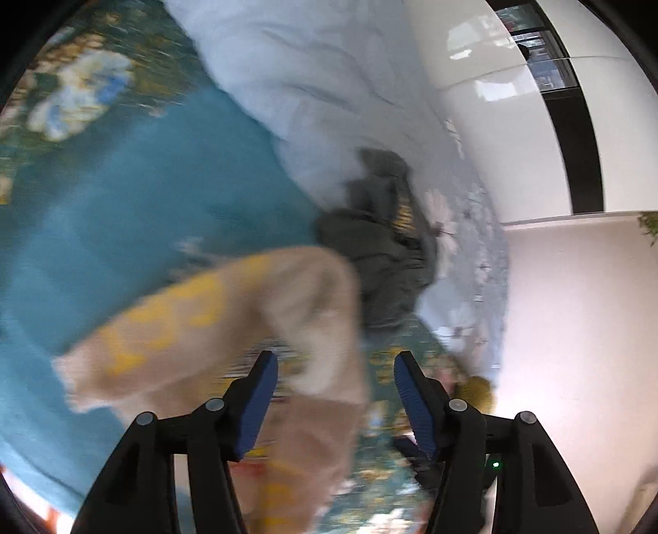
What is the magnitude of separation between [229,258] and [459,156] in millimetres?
950

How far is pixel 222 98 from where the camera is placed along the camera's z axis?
314 millimetres

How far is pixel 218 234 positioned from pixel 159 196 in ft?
0.34

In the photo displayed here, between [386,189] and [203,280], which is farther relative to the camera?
[386,189]

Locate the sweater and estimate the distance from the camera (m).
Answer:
(255, 311), 0.293 m

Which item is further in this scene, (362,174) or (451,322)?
(451,322)

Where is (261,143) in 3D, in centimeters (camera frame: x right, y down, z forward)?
(-11.7, -22.9, 36.5)

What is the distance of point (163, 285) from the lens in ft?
0.89

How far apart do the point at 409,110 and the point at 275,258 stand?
0.63m

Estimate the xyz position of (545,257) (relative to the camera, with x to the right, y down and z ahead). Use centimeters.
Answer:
(163.2, -17.9, 142.2)

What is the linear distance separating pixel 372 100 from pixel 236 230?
41.9cm

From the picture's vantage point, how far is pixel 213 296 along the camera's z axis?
246 millimetres

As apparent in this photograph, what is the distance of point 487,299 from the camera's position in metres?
0.84

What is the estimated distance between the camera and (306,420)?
1.060ft

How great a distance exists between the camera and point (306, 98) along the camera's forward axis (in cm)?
34.8

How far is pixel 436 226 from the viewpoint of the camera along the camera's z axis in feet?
1.96

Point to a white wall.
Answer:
[567,287]

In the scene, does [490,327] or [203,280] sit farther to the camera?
[490,327]

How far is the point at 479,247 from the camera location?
83.4 cm
